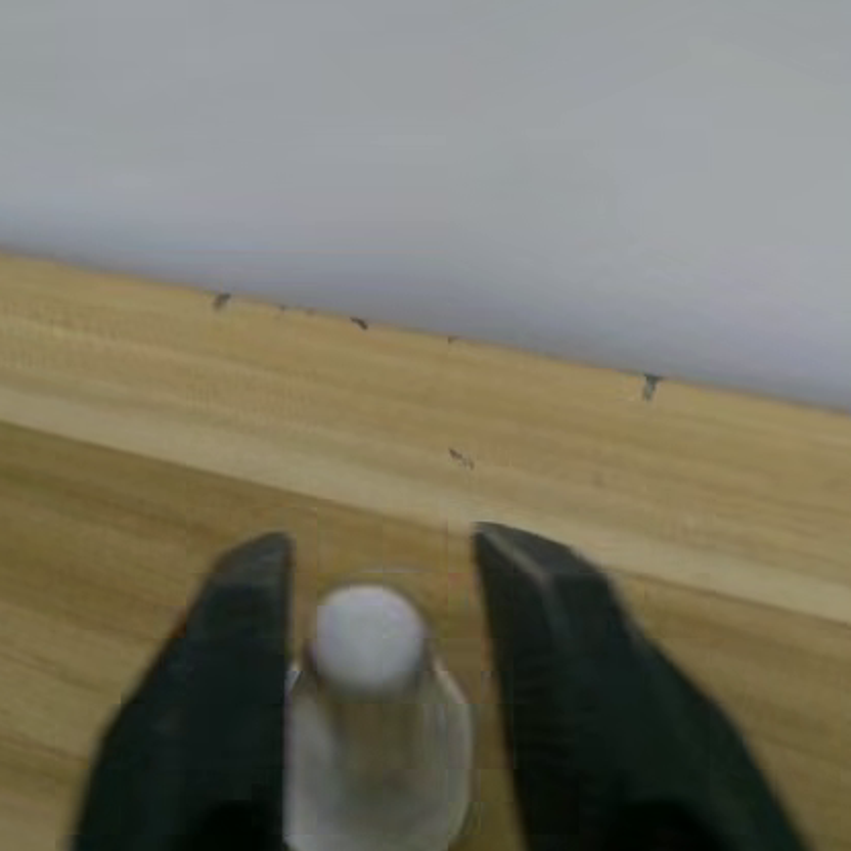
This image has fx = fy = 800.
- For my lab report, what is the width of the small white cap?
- About 0.013 m
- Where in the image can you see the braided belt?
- Not in view
